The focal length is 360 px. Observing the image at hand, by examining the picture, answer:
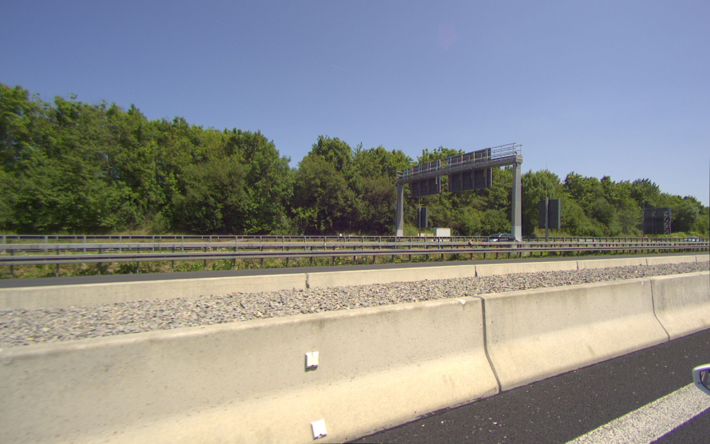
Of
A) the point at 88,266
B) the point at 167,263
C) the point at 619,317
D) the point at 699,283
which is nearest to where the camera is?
the point at 619,317

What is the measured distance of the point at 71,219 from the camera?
101 feet

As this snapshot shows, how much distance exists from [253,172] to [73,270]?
990 inches

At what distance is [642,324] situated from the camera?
16.1 feet

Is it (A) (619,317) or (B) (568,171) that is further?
(B) (568,171)

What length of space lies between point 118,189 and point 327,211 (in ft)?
68.5

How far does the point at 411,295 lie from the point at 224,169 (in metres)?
35.9

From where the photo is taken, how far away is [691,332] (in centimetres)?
527

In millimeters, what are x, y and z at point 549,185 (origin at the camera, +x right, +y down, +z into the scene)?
(31786, -6296, 60279)

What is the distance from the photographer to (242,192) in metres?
37.2

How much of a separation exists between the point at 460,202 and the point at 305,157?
27.8 meters

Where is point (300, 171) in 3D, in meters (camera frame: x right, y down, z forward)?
(-6.68, -5.86, 42.22)

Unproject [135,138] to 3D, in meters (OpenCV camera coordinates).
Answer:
(-21.98, -8.19, 36.11)

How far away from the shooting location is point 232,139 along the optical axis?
42526mm

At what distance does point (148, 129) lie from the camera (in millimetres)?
37039

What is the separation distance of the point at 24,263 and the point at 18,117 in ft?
82.9

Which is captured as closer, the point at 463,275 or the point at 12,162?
the point at 463,275

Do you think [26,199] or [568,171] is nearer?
[26,199]

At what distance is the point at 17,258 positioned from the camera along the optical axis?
13.4m

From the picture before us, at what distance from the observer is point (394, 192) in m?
43.8

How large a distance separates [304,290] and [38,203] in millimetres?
35967

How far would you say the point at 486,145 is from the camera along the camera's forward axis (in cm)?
3212

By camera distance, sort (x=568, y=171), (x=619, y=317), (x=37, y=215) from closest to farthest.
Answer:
(x=619, y=317) → (x=37, y=215) → (x=568, y=171)
